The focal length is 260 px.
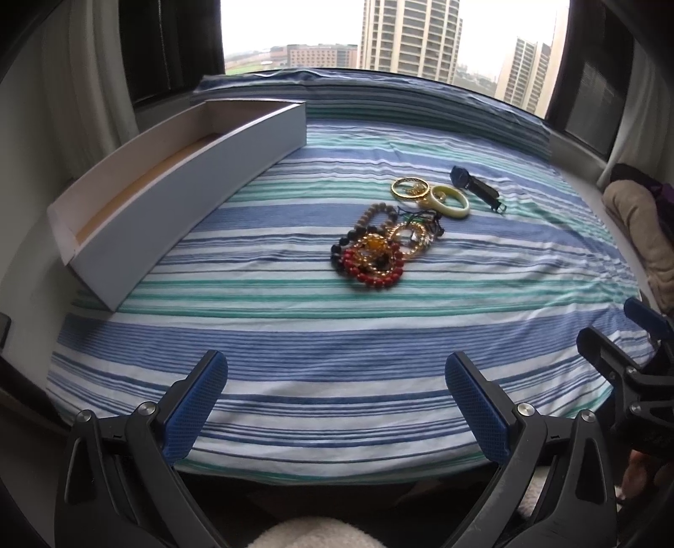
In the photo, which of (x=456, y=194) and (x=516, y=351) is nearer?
(x=516, y=351)

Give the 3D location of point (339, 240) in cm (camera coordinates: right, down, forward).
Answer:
(0.5, -4.5, 30.5)

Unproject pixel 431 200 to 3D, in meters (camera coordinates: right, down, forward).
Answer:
(0.147, -0.120, 0.367)

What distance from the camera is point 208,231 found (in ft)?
1.06

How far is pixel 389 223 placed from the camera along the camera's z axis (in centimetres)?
33.4

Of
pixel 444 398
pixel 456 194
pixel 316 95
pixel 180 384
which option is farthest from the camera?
pixel 316 95

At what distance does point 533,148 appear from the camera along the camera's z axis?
0.60 meters

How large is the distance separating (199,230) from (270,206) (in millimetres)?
108

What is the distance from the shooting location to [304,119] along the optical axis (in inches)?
17.43

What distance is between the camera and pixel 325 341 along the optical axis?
23.6cm

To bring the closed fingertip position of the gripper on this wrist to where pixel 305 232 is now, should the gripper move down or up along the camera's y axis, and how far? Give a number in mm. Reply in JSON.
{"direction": "up", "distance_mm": 94}

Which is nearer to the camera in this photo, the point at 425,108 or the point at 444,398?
the point at 444,398

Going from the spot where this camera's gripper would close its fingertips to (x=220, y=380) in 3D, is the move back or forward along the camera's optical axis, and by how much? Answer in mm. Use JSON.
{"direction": "back", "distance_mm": 29}

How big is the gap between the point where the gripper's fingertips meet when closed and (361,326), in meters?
0.12

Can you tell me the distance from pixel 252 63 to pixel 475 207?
0.79 metres

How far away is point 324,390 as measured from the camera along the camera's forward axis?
208 millimetres

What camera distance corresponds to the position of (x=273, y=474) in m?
0.16

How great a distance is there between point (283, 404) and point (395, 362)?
0.11 meters

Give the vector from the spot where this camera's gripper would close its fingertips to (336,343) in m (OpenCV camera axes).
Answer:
(0.001, 0.025, 0.105)

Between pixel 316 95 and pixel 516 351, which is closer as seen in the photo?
pixel 516 351

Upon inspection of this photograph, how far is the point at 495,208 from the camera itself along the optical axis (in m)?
0.38

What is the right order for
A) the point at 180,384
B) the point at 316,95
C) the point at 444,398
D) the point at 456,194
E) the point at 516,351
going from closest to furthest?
1. the point at 180,384
2. the point at 444,398
3. the point at 516,351
4. the point at 456,194
5. the point at 316,95

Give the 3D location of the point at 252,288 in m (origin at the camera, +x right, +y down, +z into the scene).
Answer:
(-0.089, 0.010, 0.271)

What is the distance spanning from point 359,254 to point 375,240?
24 mm

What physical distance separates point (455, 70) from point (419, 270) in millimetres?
858

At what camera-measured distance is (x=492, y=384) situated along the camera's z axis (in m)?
0.08

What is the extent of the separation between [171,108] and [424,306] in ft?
2.79
